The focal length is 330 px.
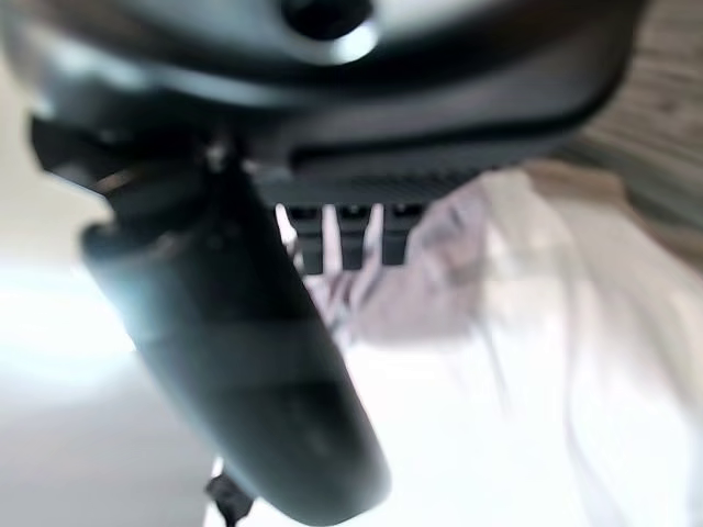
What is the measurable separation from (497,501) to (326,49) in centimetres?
38.9

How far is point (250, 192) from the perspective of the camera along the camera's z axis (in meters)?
0.062

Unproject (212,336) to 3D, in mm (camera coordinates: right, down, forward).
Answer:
(-25, 11, 61)

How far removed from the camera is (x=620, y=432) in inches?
8.68

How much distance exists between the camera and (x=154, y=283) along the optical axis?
0.184ft

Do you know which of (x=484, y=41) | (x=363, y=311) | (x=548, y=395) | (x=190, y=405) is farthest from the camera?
(x=363, y=311)

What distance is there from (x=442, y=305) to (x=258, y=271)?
218 millimetres

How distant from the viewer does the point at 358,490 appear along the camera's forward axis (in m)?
0.078

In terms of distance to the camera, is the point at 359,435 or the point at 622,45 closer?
the point at 622,45

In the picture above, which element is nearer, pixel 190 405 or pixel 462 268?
pixel 190 405

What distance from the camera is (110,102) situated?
51 mm

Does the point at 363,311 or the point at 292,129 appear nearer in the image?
the point at 292,129

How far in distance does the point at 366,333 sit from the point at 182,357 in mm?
266

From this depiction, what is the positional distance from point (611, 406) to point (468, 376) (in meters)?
0.089

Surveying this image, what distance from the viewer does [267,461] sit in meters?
0.068

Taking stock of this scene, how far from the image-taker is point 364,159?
2.38 inches

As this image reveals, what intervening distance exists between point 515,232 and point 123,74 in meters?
0.243

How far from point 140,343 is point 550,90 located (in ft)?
0.258

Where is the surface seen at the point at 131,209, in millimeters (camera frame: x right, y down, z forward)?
(-36, -11, 55)

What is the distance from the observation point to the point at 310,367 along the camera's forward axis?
0.226 ft

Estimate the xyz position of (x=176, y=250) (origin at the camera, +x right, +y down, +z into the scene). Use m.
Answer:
(-0.029, -0.004, 0.056)

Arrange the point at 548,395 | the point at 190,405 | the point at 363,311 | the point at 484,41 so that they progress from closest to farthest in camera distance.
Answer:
the point at 484,41 < the point at 190,405 < the point at 548,395 < the point at 363,311

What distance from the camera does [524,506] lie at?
30.5cm
